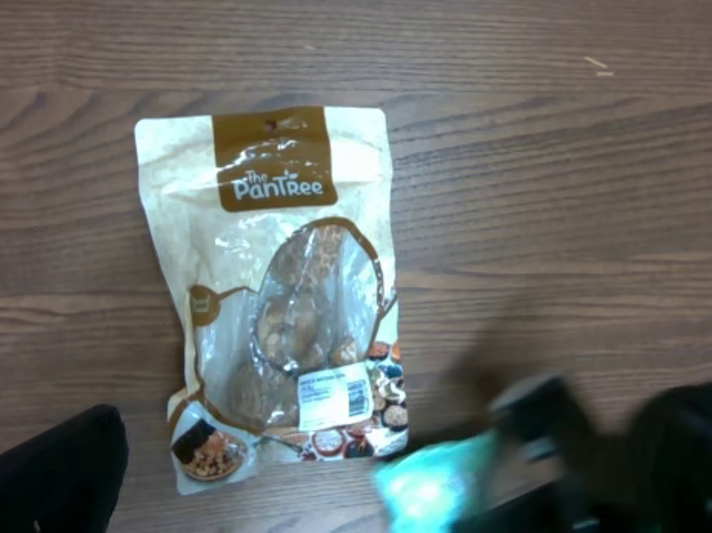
Input: Verify: TCP axis passes within 5cm of the package at x=266, y=182. Reply YES or NO.
Output: NO
Input: Depth reading at the printed white label at x=336, y=389? I need it in cm. Number only.
Output: 31.5
Input: Advance the TCP 17cm along its approach direction: would it remain short of the package at x=266, y=182? Reply YES or NO.
Output: YES
Input: Where's the printed white label at x=336, y=389 relative to the claw, left or right?
Output: left
